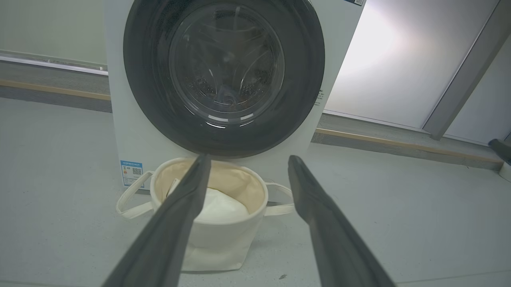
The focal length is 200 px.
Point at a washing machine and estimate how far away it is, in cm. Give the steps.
Location: (224, 65)
Edges: (110, 93), (329, 93)
Size in the image = 329 - 110 = 219 px
Real size ~ 58.6 cm
Depth = focal length * real size / size in the image = 200 * 58.6 / 219 = 53.5 cm
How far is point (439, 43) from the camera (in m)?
1.532
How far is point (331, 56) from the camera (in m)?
0.506
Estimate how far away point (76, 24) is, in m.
1.158
